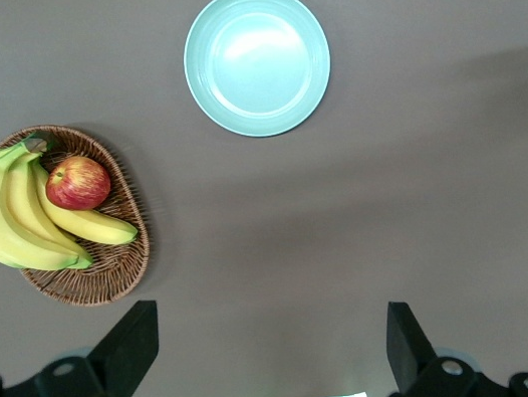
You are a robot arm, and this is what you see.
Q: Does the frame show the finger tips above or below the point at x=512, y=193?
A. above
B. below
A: B
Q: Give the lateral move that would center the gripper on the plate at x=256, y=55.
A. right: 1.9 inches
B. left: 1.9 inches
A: B
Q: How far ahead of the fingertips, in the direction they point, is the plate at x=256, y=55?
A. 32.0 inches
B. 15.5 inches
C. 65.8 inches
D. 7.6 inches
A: B
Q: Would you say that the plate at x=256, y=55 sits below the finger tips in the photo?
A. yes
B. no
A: B
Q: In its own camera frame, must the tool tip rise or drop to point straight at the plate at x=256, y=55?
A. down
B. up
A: B
